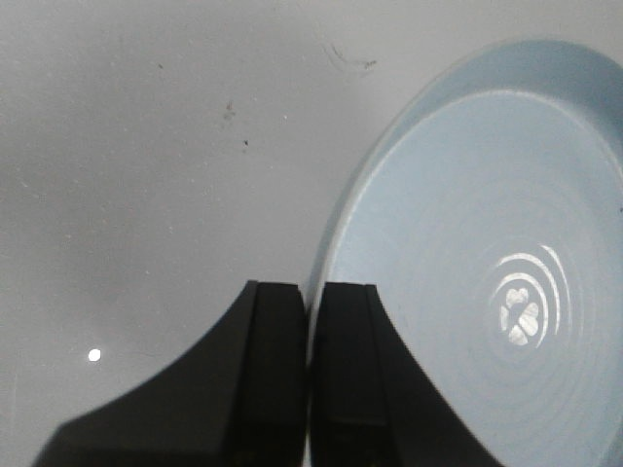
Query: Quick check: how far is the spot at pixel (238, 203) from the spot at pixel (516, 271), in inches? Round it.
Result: around 5 in
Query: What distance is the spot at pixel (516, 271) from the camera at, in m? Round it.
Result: around 0.16 m
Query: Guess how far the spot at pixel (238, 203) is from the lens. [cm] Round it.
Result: around 23 cm
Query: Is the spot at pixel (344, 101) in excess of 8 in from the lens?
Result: yes
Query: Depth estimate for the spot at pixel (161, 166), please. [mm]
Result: around 217 mm
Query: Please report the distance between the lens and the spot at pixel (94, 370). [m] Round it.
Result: around 0.20 m
